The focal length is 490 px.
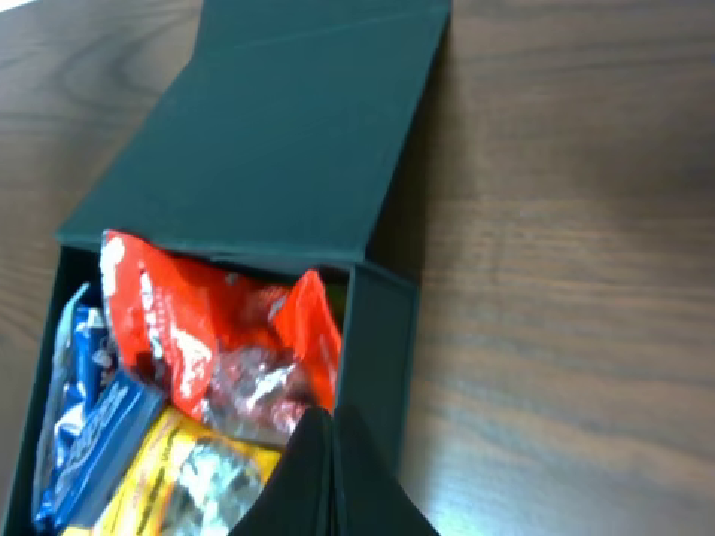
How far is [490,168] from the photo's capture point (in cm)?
26.2

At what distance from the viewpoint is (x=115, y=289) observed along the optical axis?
25.2cm

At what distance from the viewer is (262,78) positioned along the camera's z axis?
0.313 meters

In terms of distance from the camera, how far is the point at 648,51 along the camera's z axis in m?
0.241

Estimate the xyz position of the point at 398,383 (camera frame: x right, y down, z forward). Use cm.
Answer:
(2.0, 5.8, 24.4)

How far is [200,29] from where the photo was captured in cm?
37.2

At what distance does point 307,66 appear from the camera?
0.306m

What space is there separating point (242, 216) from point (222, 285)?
0.125 ft

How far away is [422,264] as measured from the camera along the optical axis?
0.268 metres

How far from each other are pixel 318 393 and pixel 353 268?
6.3 centimetres

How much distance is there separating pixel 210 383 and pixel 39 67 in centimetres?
42.2

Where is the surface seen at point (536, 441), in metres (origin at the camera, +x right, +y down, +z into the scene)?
(0.084, 0.081, 0.232)

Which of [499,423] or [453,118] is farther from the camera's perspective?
[453,118]

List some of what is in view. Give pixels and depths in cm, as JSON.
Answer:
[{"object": "red packet", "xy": [210, 335], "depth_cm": 23.1}]

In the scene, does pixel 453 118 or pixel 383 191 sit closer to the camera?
pixel 383 191

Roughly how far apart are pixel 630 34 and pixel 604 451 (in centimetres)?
20.0

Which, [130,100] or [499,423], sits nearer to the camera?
[499,423]

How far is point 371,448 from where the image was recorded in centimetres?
7.4
